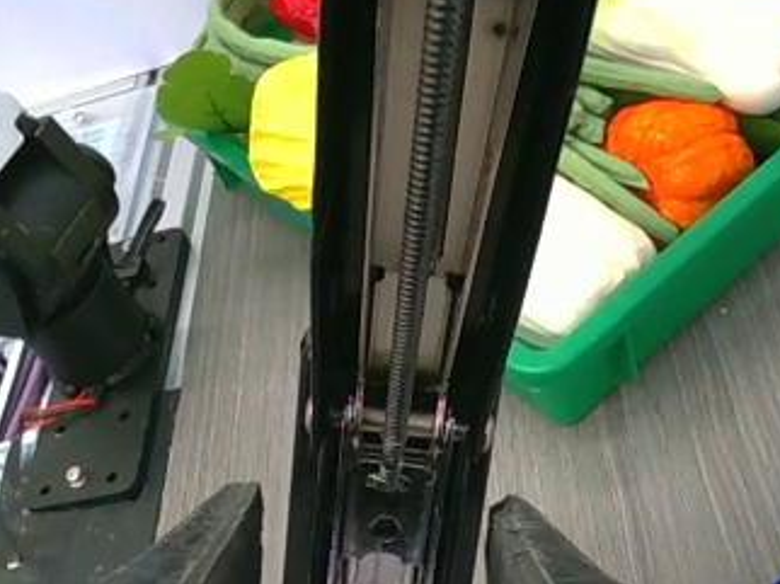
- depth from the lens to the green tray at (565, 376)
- About 383mm.
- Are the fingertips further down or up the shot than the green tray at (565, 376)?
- Down.
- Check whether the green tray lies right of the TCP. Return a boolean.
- True
